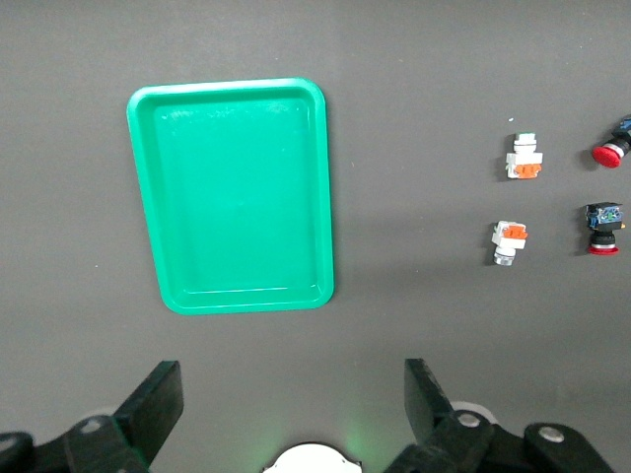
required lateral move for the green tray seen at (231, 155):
left
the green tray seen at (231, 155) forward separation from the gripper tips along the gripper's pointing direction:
15.6in
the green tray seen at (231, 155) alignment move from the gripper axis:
left: 4.5in, up: 5.9in
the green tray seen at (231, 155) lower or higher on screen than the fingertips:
higher
